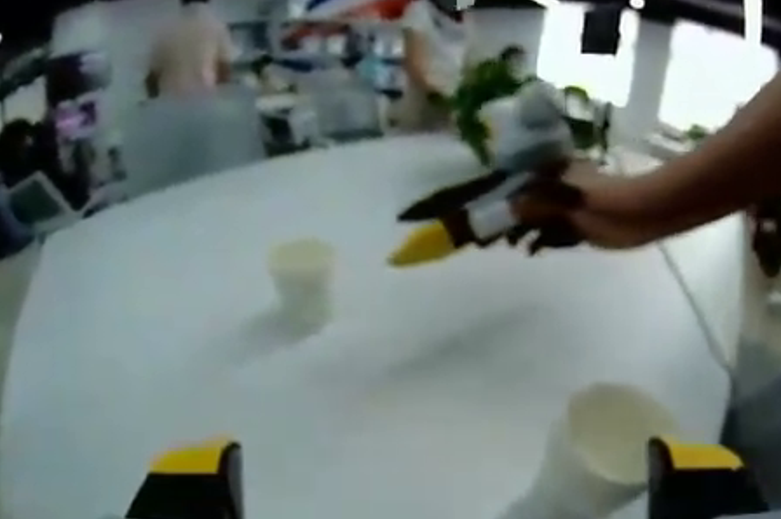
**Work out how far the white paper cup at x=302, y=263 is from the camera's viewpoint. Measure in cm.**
36.0cm or so.

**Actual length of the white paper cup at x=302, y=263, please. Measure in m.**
Maybe 0.101m.

